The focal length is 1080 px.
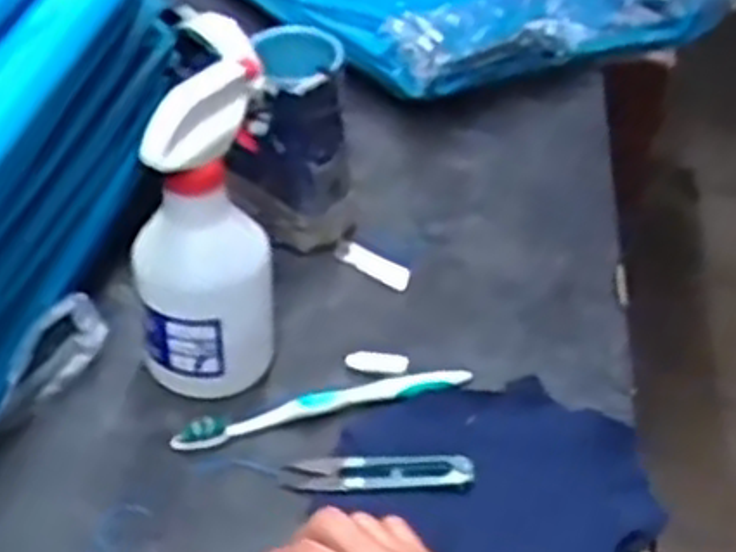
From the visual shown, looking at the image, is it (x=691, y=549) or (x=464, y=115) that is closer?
(x=464, y=115)

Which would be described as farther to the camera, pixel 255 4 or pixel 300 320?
pixel 255 4

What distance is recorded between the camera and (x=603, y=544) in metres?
0.57

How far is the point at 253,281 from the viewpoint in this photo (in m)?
0.62

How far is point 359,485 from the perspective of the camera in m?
0.59

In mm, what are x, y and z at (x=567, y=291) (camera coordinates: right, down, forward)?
(135, 11, 742)

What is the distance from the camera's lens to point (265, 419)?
2.034ft

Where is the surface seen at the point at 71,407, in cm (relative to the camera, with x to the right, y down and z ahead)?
(-17.9, 8.0, 64.3)

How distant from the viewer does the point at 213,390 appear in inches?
25.09

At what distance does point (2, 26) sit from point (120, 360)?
21.5cm

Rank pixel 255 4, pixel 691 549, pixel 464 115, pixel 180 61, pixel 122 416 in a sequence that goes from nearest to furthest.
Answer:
pixel 122 416, pixel 180 61, pixel 464 115, pixel 255 4, pixel 691 549

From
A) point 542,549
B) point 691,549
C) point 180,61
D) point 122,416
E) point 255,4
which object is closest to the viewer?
point 542,549

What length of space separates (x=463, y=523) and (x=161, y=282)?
20.9cm

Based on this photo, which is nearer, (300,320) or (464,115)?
(300,320)

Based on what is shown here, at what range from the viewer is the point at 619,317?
714 millimetres

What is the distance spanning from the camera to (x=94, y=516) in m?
0.57

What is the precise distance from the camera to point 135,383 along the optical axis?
652 mm

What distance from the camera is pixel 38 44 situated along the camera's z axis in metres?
0.58

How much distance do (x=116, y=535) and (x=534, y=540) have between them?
0.721ft

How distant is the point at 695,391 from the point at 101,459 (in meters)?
1.32

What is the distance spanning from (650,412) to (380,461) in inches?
46.09

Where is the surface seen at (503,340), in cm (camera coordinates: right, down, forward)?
(8.6, 4.1, 69.6)

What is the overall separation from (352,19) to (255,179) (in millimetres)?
241
